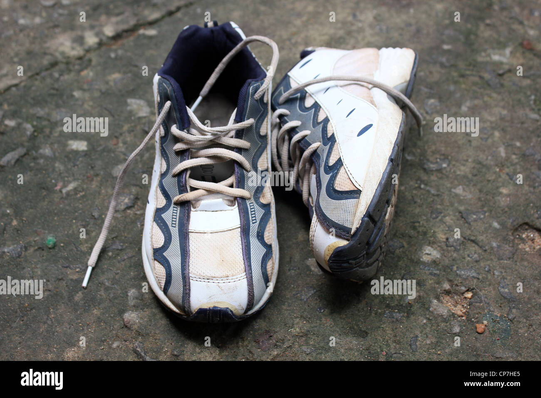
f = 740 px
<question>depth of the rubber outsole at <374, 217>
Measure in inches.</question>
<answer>25 inches</answer>
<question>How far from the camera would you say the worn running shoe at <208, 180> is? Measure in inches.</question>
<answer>29 inches</answer>
